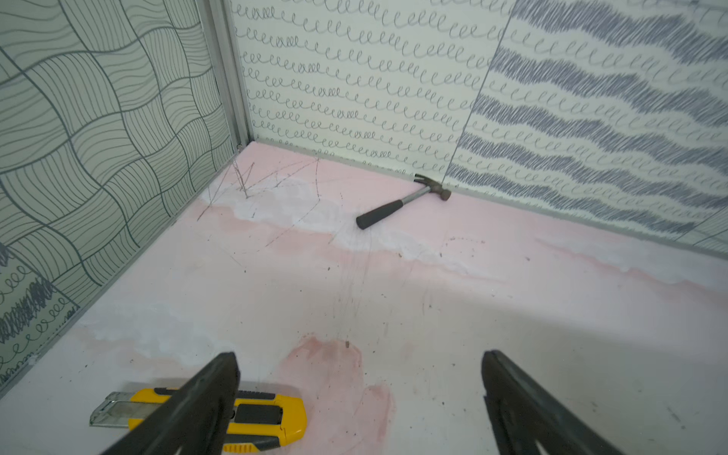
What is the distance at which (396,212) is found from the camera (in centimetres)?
39.3

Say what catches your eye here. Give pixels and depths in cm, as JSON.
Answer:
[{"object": "knife", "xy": [291, 413], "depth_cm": 20.5}]

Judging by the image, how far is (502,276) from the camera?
33.3cm

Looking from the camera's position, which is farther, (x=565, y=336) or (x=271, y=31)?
(x=271, y=31)

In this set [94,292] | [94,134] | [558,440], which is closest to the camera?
[558,440]

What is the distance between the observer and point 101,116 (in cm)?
25.4

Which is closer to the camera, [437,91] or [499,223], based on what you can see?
[437,91]

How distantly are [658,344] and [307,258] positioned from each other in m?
0.41

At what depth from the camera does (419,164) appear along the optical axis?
17.66 inches

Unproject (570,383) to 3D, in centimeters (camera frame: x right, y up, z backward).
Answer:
(20.3, -14.4, -25.6)

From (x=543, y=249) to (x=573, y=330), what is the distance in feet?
0.37

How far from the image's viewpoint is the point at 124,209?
297 mm

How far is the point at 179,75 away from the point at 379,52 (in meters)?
0.27

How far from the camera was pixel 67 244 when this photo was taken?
0.829ft

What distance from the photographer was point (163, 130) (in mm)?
320

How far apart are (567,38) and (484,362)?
0.37m

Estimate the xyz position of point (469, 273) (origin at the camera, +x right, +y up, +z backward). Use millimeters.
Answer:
(135, -56, -331)

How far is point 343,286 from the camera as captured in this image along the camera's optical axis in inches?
11.85
